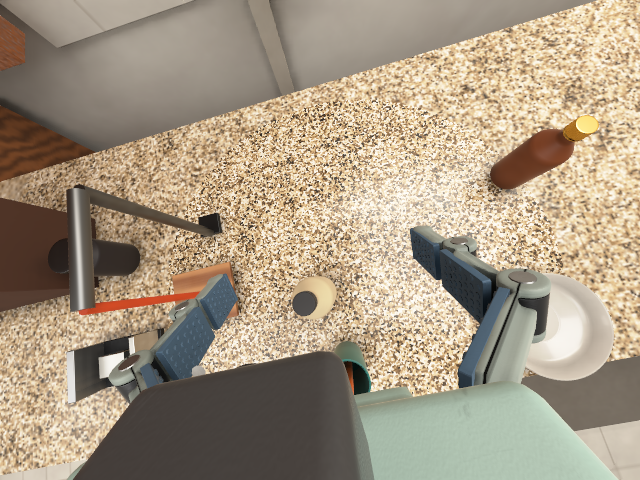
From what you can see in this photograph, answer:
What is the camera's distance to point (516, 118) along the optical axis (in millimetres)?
505

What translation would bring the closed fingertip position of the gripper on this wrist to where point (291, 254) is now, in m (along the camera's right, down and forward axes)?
(-0.064, 0.014, 0.347)

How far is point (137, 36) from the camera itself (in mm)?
708

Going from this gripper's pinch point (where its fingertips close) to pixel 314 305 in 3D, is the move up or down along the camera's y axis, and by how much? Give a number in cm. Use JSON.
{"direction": "down", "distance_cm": 6.7}

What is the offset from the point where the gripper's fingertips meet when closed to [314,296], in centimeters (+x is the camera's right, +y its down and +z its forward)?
(-0.7, 5.8, 13.8)

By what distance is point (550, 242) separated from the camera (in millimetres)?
459

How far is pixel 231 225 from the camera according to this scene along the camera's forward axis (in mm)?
546

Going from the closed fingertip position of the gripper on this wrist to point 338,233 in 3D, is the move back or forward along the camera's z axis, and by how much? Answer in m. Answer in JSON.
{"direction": "forward", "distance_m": 0.341}

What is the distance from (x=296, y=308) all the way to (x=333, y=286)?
151 millimetres

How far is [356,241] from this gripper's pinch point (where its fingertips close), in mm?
344

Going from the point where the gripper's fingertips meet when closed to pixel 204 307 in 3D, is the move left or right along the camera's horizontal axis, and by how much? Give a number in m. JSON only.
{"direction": "left", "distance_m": 0.072}

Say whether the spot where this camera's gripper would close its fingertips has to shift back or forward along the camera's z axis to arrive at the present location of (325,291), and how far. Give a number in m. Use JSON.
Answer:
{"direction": "forward", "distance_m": 0.192}

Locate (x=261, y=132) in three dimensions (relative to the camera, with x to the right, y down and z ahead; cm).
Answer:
(-14.8, -27.2, 57.4)

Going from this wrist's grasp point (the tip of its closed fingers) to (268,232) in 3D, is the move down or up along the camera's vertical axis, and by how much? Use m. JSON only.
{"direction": "up", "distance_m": 0.037}

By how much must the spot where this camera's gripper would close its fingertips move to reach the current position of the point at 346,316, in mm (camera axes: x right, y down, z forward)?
(57, 143, 312)

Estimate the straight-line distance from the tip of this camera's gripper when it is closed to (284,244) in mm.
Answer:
361

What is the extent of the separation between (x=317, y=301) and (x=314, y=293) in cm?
2.8

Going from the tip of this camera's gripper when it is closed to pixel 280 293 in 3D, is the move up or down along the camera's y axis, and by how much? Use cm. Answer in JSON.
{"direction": "down", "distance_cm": 10.0}

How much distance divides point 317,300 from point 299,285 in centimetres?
4.8

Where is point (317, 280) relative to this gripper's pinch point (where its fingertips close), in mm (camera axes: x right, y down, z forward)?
(-3, 47, 203)
